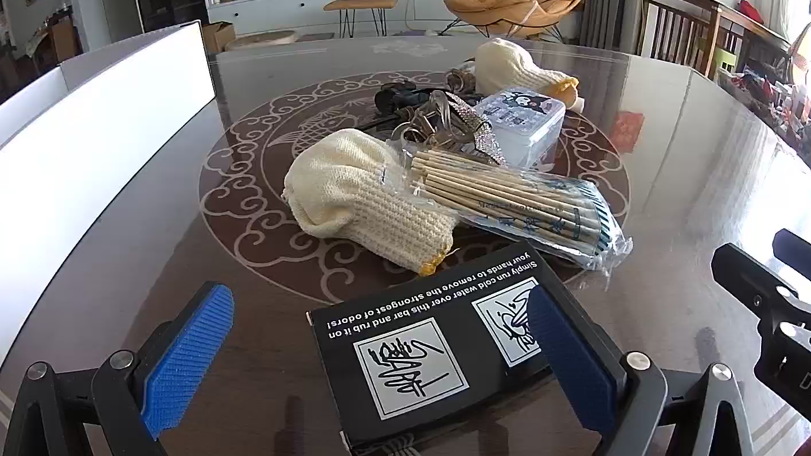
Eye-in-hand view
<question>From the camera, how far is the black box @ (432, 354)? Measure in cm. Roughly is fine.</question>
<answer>11 centimetres.</answer>
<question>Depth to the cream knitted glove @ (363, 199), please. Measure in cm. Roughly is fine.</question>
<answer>Roughly 17 centimetres.</answer>
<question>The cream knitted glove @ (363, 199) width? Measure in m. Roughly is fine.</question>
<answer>Approximately 0.06 metres.</answer>
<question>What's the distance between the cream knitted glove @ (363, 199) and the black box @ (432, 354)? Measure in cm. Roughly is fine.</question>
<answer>My estimate is 8 centimetres.</answer>
